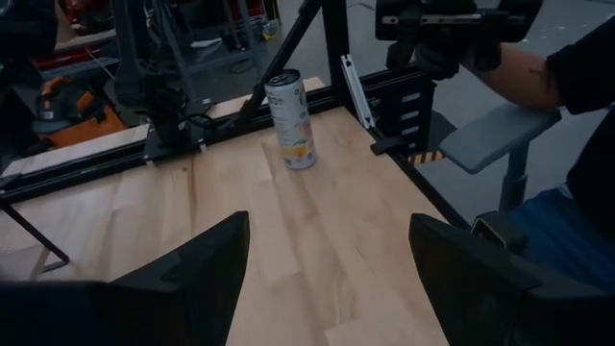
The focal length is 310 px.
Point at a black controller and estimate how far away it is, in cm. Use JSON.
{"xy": [413, 20], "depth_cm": 34.3}
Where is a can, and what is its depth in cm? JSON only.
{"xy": [284, 89], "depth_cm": 43.8}
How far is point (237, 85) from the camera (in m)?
2.820
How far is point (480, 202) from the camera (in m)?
1.505
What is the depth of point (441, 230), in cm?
9.1
